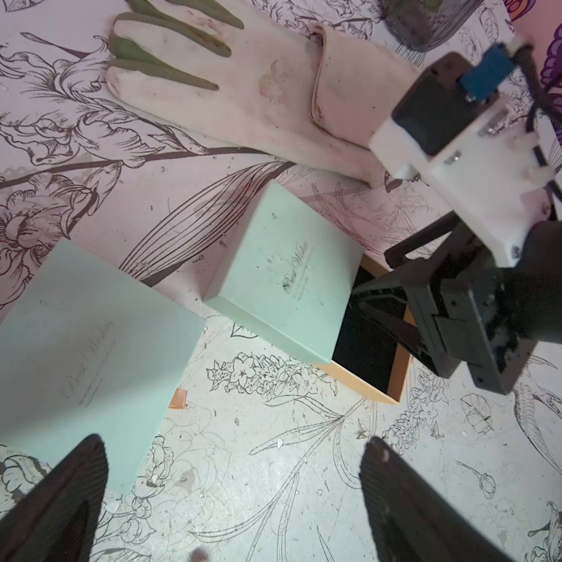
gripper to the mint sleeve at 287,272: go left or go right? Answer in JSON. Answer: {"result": "right"}
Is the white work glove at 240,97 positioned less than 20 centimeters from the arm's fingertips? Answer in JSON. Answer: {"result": false}
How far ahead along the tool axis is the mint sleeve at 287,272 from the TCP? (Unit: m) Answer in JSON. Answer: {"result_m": 0.132}
